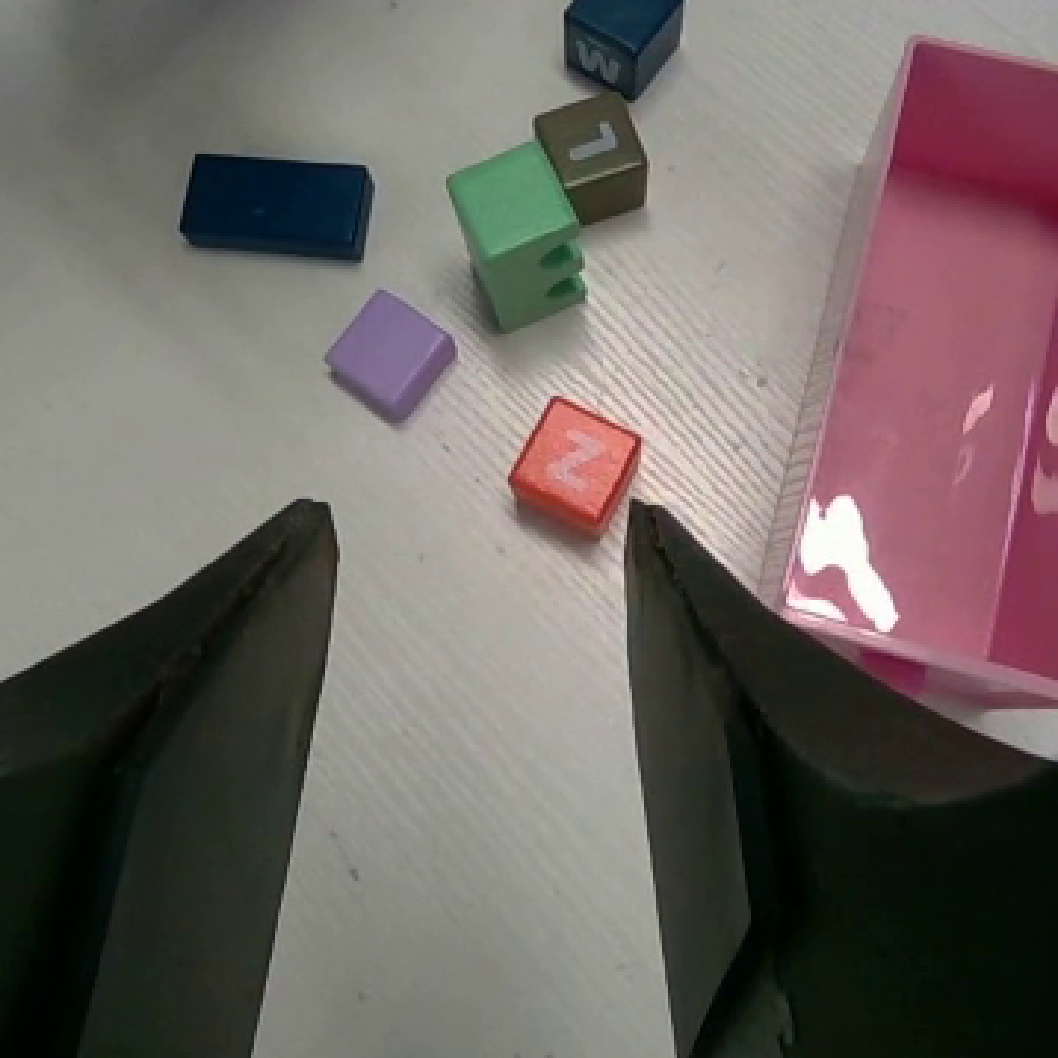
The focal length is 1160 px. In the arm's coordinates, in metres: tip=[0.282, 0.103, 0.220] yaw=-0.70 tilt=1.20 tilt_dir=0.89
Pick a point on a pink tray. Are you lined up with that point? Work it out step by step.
Pink tray: pixel (944, 533)
Going straight down, the gripper lands at: (543, 675)
Offset right in the picture ≈ 0.120 m
Offset up in the picture ≈ 0.041 m
Picture right, in the arm's axes = (cos(yaw), sin(yaw)) = (cos(-0.70), sin(-0.70)) = (0.765, -0.644)
Picture up, in the arm's axes = (-sin(yaw), cos(yaw)) = (0.644, 0.765)
Move = offset right * picture right + offset up * picture up = 0.120 * (0.765, -0.644) + 0.041 * (0.644, 0.765) = (0.118, -0.046) m
New position = tip + move = (0.282, 0.103) + (0.118, -0.046) = (0.400, 0.057) m
Distance to move = sqrt(0.118^2 + (-0.046)^2) = 0.127 m
Lined up (within 0.02 m)? 0.127 >= 0.02, so no
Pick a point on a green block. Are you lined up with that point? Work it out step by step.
Green block: pixel (515, 217)
Going straight down, the gripper lands at: (543, 675)
Offset right in the picture ≈ -0.006 m
Offset up in the picture ≈ 0.119 m
Picture right, in the arm's axes = (cos(yaw), sin(yaw)) = (cos(-0.70), sin(-0.70)) = (0.765, -0.644)
Picture up, in the arm's axes = (-sin(yaw), cos(yaw)) = (0.644, 0.765)
Move = offset right * picture right + offset up * picture up = -0.006 * (0.765, -0.644) + 0.119 * (0.644, 0.765) = (0.072, 0.095) m
New position = tip + move = (0.282, 0.103) + (0.072, 0.095) = (0.354, 0.198) m
Distance to move = sqrt(0.072^2 + 0.095^2) = 0.119 m
Lined up (within 0.02 m)? 0.119 >= 0.02, so no
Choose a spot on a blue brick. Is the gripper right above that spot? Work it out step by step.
Blue brick: pixel (628, 16)
Going straight down, the gripper lands at: (543, 675)
Offset right in the picture ≈ 0.027 m
Offset up in the picture ≈ 0.205 m
Picture right, in the arm's axes = (cos(yaw), sin(yaw)) = (cos(-0.70), sin(-0.70)) = (0.765, -0.644)
Picture up, in the arm's axes = (-sin(yaw), cos(yaw)) = (0.644, 0.765)
Move = offset right * picture right + offset up * picture up = 0.027 * (0.765, -0.644) + 0.205 * (0.644, 0.765) = (0.153, 0.139) m
New position = tip + move = (0.282, 0.103) + (0.153, 0.139) = (0.435, 0.242) m
Distance to move = sqrt(0.153^2 + 0.139^2) = 0.207 m
Lined up (within 0.02 m)? 0.207 >= 0.02, so no
